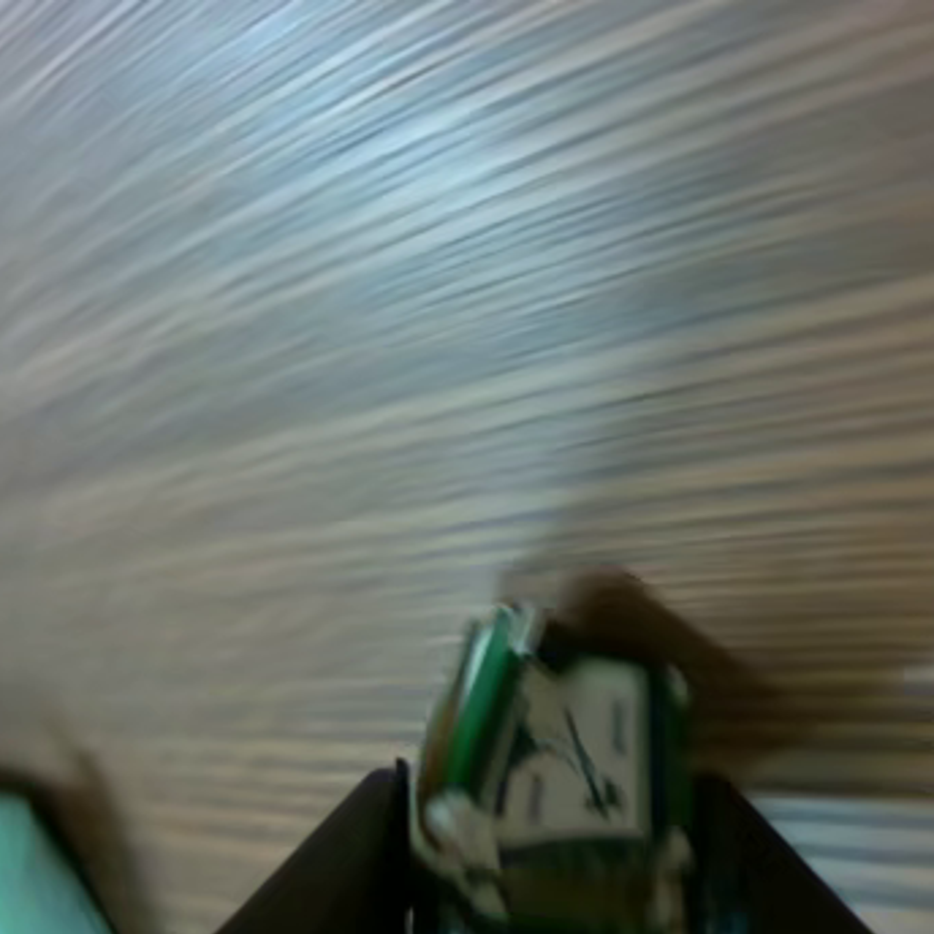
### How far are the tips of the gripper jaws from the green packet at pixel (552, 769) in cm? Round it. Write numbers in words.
Two centimetres

